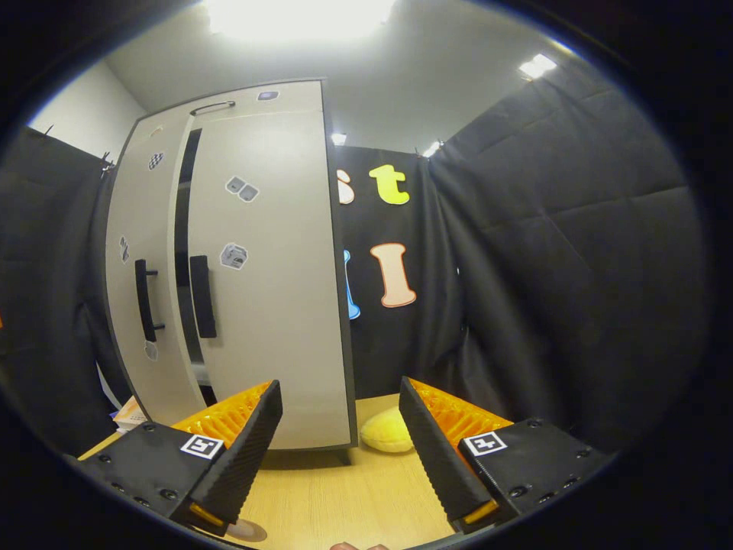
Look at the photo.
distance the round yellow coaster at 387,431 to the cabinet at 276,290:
49.4 centimetres
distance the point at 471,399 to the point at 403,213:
105.2 centimetres
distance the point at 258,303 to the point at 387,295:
73.0 centimetres
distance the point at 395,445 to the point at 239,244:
63.3 centimetres
